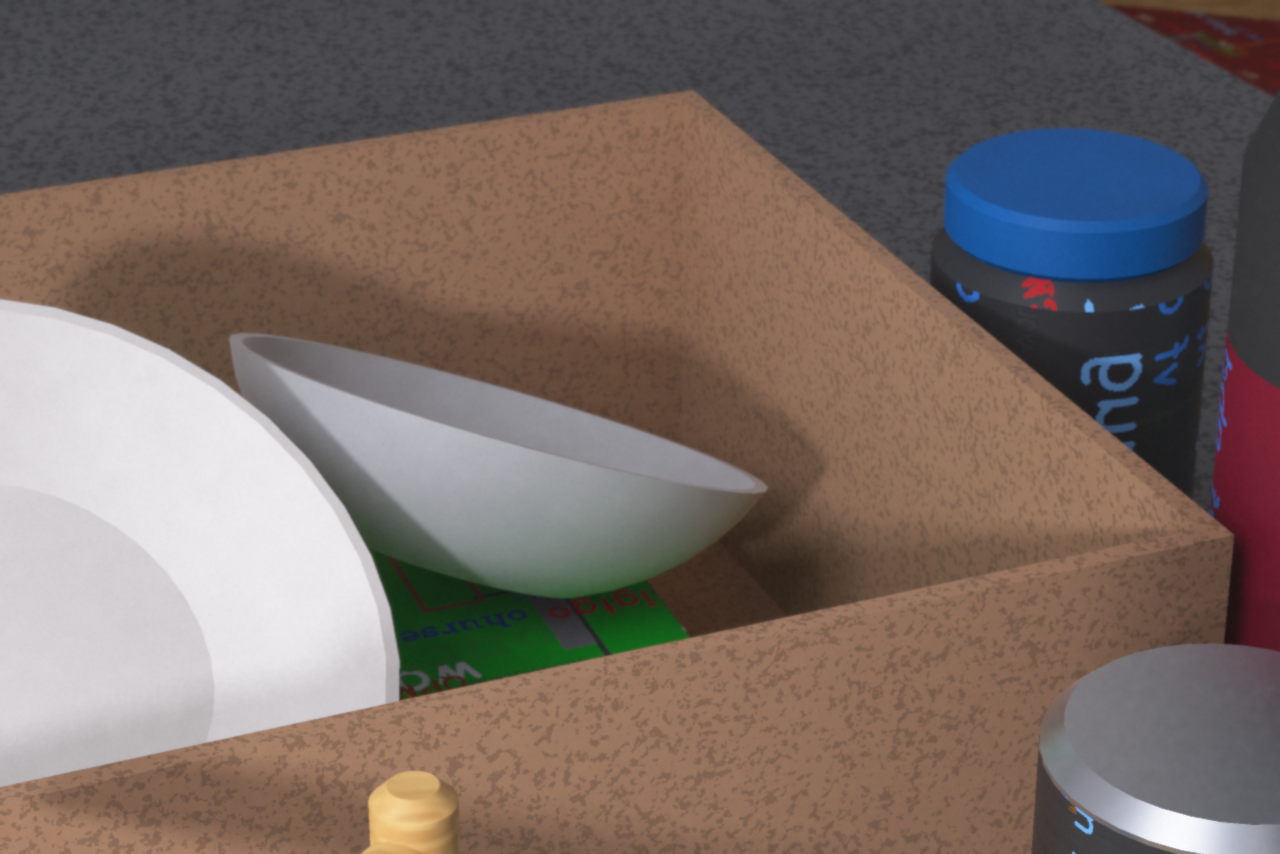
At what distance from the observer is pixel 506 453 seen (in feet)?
2.226

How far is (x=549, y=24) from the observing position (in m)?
1.225

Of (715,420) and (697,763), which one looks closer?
(697,763)

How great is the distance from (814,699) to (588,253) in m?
0.263

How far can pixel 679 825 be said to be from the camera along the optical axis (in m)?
0.589

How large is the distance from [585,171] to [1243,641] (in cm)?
25.5

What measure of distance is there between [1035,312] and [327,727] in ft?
0.746

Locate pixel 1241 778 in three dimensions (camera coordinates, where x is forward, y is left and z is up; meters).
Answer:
(0.533, -0.101, -0.059)

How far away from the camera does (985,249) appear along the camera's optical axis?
2.345 feet

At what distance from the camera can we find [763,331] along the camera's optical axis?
0.798m

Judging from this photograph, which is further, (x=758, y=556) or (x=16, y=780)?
(x=758, y=556)

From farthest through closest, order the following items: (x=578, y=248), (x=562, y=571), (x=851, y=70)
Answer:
(x=851, y=70), (x=578, y=248), (x=562, y=571)

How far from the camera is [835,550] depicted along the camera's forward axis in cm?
78.0

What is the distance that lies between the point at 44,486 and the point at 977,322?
0.696ft

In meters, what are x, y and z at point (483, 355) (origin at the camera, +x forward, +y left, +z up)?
(0.830, 0.041, 0.019)

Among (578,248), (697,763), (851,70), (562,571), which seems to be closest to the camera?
(697,763)

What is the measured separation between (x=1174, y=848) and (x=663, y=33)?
0.733 m

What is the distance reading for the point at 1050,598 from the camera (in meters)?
0.601

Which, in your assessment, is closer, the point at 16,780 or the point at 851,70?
the point at 16,780

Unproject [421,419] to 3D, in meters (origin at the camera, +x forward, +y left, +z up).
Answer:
(0.678, 0.047, 0.002)

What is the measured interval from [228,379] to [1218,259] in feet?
1.209

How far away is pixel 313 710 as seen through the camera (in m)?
0.646

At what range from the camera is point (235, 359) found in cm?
72.3
